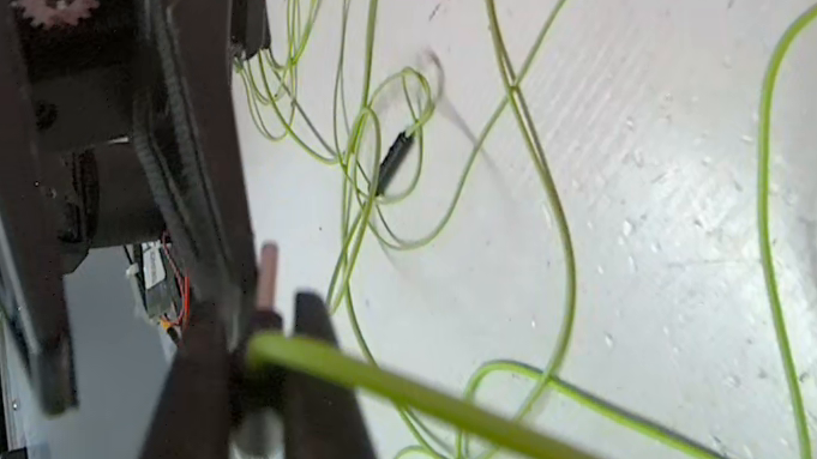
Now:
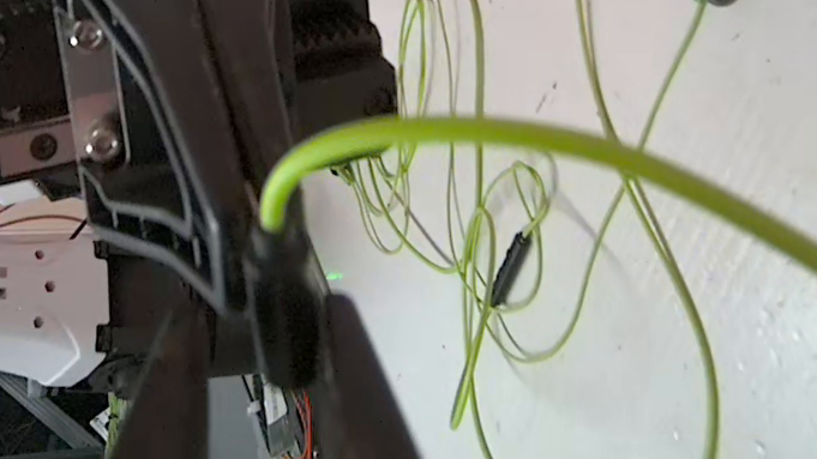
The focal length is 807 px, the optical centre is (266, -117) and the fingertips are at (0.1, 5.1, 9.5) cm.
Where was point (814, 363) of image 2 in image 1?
[667, 271]
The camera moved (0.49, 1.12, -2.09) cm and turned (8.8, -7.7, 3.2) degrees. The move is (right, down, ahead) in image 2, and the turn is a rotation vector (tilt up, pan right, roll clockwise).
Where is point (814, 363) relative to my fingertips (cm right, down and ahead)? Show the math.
Same point in image 1: (667, 271)
Lens distortion: small
With the camera's turn undone = (667, 271) rotated by (-8.8, 7.7, -3.2) degrees = (891, 450)
Disparity in y = 450 - 363 = 87 px
Pixels from centre = 450 - (-117) = 567 px
Depth = (focal length * move down - pixels from centre * move ahead) / disparity = (807 * 1.12 - 567 * (-2.09)) / 87 = (903.84 - (-1185.03)) / 87 = 2088.87 / 87 = 24.0 cm
Right of the camera ≈ 16.4 cm
Down from the camera ≈ 13.4 cm
Offset = (right, down, depth) - fingertips = (16.4, 13.4, 24.0) - (0.1, 5.1, 9.5) = (16.3, 8.3, 14.5) cm
Between the fingers? no
